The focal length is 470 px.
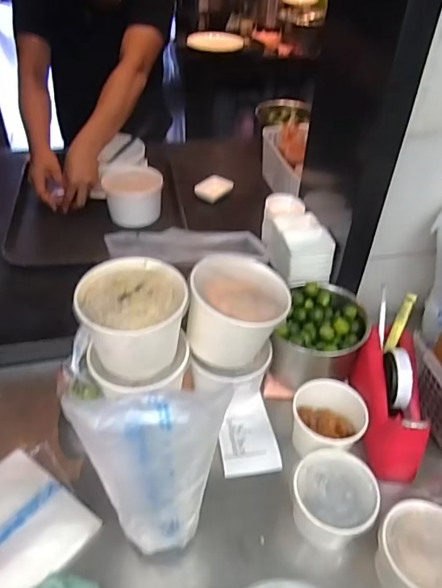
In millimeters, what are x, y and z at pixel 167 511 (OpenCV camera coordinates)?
(-55, 223, 481)

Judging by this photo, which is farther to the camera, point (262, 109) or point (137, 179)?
point (262, 109)

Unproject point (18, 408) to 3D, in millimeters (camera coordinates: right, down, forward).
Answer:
(-275, 157, 642)

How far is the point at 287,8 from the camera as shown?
1.992 m

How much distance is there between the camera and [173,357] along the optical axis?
0.637 m

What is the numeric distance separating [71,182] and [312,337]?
1.852 ft

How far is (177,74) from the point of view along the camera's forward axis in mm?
2139

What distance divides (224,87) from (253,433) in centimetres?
192.9

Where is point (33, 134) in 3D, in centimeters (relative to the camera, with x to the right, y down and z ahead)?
(-41.6, -35.5, 104.4)

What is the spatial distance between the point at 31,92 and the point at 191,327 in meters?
0.767

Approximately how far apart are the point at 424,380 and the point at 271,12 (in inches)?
83.22

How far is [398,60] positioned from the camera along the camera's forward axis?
22.20 inches

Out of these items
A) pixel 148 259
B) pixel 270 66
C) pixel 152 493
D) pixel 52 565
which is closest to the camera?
pixel 152 493

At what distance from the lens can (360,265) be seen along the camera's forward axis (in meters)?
0.776

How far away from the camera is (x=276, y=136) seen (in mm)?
1074

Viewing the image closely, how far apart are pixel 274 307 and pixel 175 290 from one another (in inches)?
5.23

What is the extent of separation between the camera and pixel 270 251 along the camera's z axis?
86.9cm

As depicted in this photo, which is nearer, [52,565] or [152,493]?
[152,493]

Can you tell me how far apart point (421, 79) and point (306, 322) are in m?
0.367

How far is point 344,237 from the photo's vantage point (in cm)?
76.3

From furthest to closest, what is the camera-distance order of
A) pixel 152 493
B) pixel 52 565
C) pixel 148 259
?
pixel 148 259 → pixel 52 565 → pixel 152 493

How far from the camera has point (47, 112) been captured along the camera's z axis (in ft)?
3.637
